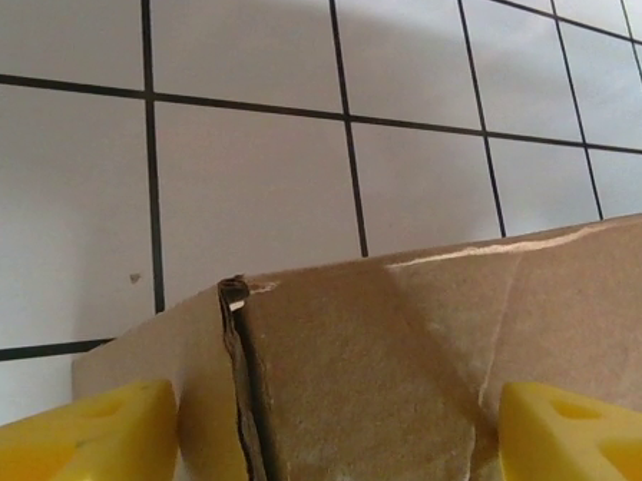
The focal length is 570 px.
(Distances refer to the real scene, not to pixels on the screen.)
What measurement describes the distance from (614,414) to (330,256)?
19.1 centimetres

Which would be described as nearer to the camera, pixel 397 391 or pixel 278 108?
pixel 397 391

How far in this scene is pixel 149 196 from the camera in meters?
0.228

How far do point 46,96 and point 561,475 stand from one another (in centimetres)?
21.4

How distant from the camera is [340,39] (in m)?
0.295

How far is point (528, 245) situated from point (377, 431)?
50mm

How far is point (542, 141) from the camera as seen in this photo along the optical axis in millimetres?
365

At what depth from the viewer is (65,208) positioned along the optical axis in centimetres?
21.1

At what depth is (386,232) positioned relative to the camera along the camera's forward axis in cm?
28.5

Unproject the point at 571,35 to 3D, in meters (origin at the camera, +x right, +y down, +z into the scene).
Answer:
(0.187, -0.153, 0.409)

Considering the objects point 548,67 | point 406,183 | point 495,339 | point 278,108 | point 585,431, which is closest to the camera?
point 585,431

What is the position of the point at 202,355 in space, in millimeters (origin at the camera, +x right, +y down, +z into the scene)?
(-18, 17, 87)

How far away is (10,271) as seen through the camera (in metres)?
0.198

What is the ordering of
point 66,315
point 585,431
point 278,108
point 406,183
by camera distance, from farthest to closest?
point 406,183
point 278,108
point 66,315
point 585,431

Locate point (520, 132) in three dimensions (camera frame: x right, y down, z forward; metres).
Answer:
(0.128, -0.069, 0.356)

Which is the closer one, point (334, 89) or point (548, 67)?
point (334, 89)

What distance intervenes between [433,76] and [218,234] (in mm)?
167

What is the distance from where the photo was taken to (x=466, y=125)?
0.331 metres

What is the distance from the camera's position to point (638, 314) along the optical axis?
0.123 m

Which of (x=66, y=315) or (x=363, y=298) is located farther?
(x=66, y=315)

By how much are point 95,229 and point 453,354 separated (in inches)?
6.43

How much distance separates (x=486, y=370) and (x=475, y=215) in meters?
0.234

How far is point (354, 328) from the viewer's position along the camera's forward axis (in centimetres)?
8.6
